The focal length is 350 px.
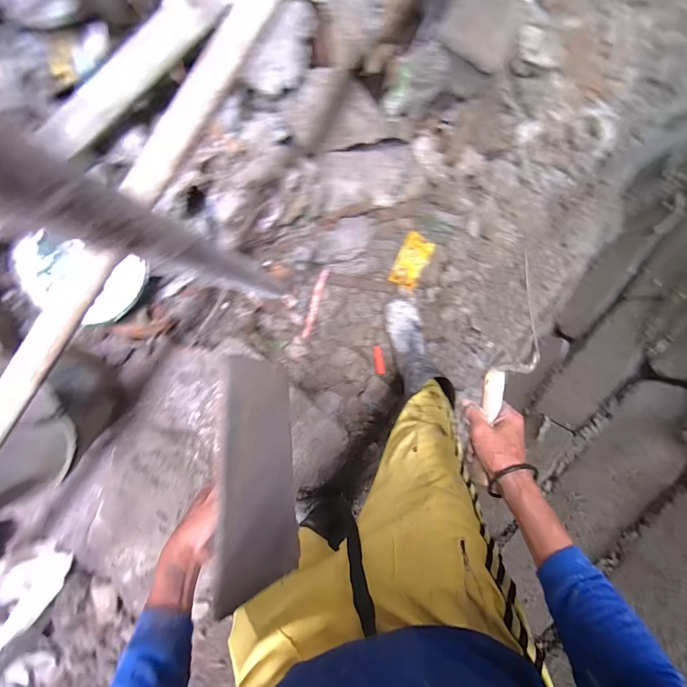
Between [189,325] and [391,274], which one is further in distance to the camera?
[391,274]

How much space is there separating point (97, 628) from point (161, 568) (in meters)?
1.04

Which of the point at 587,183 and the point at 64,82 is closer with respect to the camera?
the point at 64,82

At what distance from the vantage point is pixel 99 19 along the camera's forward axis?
2.369 feet

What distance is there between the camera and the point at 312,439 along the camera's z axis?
1.03m

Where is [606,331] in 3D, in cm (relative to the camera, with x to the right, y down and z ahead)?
(72.1, -3.4, 96.4)

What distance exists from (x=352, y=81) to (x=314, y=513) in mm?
1188

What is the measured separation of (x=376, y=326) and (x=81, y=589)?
4.031ft

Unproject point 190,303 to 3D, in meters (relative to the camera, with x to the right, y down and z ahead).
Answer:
(-0.436, -0.113, 1.000)

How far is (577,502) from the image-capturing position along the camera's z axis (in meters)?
0.73

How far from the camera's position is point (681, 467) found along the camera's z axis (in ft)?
2.00

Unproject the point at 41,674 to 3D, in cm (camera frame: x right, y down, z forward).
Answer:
(-96.0, 105.1, 111.8)

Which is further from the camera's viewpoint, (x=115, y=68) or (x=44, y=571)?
(x=44, y=571)

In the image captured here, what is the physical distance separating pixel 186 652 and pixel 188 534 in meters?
0.13

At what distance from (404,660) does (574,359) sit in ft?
3.11

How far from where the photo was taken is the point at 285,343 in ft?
3.57

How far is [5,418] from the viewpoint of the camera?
1.760 ft

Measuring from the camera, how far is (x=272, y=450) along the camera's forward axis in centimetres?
51.5

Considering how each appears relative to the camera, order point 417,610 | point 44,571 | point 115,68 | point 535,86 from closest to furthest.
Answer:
1. point 417,610
2. point 115,68
3. point 44,571
4. point 535,86

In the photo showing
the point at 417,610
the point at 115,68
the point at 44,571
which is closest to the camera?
the point at 417,610

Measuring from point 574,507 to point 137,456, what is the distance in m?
1.05

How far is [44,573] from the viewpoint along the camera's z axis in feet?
3.22

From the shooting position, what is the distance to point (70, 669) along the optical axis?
1130 mm
